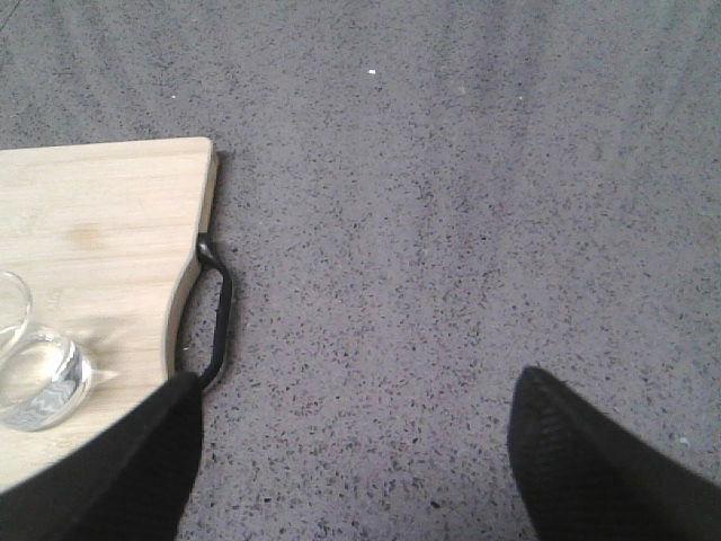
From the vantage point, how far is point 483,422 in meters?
0.254

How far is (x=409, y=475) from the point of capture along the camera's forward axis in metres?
0.242

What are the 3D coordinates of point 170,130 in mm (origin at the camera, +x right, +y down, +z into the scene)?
(-139, -92, 395)

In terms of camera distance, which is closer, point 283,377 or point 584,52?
point 283,377

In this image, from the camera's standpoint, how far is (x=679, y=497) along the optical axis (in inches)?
2.78

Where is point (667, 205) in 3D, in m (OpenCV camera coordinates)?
(0.179, -0.031, 0.329)

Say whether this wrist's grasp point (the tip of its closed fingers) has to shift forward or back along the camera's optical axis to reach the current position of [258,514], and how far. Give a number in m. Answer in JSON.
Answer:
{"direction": "forward", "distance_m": 0.117}

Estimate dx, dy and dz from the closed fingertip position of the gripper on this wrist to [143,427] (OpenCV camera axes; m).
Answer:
(-0.036, -0.005, -0.029)

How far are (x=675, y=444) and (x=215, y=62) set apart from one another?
0.404m

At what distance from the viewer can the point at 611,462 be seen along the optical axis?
7.9 cm

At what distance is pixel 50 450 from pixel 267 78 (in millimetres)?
298

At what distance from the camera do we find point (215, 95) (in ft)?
1.372

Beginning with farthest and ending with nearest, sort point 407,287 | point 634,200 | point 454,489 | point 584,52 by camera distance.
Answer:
point 584,52 > point 634,200 > point 407,287 > point 454,489

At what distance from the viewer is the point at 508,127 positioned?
37.9 centimetres

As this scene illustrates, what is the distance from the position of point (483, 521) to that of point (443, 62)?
0.329m

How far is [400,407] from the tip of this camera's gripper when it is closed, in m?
0.149

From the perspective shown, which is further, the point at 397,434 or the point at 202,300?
the point at 202,300

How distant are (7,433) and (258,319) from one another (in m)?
0.121

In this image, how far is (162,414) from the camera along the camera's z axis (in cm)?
9.3

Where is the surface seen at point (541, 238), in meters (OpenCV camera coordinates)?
(0.101, -0.012, 0.318)

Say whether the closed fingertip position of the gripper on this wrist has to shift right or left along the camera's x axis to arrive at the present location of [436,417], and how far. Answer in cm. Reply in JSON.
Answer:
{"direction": "right", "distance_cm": 3.2}

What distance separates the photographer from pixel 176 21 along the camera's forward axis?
0.484 m

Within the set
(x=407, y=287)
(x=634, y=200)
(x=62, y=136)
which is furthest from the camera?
(x=62, y=136)

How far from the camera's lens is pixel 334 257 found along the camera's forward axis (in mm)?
317

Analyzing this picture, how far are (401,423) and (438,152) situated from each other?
0.187m

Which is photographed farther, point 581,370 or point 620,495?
point 581,370
